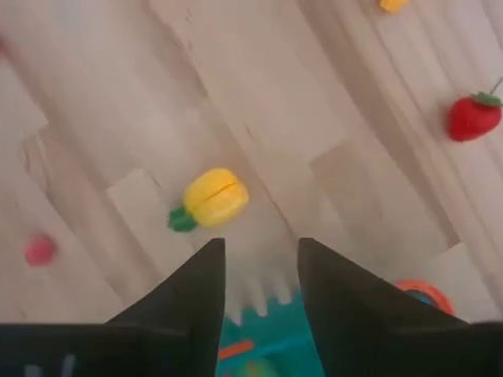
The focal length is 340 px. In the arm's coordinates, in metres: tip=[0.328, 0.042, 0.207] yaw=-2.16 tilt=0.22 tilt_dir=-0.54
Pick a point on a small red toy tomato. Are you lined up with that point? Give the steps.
Small red toy tomato: pixel (475, 114)
Where the gripper would land: (247, 177)
Error right in the picture ≈ 0.197 m
Error up in the picture ≈ 0.058 m
Picture right, in the arm's axes = (cos(yaw), sin(yaw)) = (cos(-2.16), sin(-2.16)) = (-0.556, -0.831)
Picture up, in the arm's axes = (-sin(yaw), cos(yaw)) = (0.831, -0.556)
Move = error right × picture right + error up × picture up = 0.197 × (-0.556, -0.831) + 0.058 × (0.831, -0.556) = (-0.061, -0.196) m
New position = tip + move = (0.328, 0.042) + (-0.061, -0.196) = (0.267, -0.154) m
Length of the move = √((-0.061)² + (-0.196)²) = 0.205 m
Lined up (within 0.02 m)? 0.205 ≥ 0.02, so no
